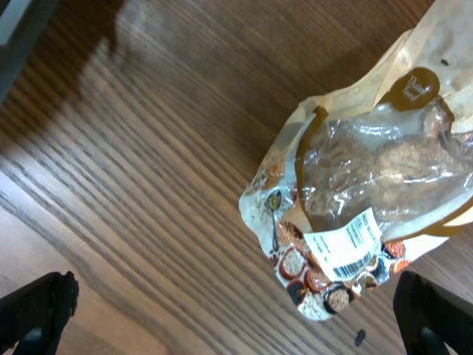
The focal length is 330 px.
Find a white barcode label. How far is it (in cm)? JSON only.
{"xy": [343, 247], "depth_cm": 17.9}
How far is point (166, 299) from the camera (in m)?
0.215
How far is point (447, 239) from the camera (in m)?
0.208
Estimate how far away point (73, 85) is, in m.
0.181
